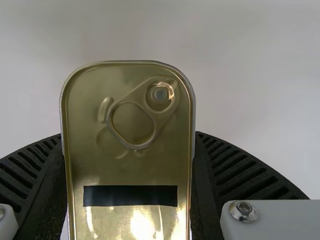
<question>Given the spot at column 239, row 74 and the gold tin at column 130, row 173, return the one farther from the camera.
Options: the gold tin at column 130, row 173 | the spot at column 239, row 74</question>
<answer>the spot at column 239, row 74</answer>
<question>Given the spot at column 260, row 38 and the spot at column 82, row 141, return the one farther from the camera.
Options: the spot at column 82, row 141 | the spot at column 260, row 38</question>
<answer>the spot at column 260, row 38</answer>
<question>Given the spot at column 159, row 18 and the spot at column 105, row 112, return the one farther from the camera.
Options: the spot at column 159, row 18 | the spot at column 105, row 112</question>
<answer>the spot at column 159, row 18</answer>
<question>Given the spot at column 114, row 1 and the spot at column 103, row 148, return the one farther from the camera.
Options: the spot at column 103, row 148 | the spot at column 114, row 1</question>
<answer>the spot at column 114, row 1</answer>
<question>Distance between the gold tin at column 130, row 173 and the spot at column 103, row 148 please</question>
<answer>1.5 cm.</answer>
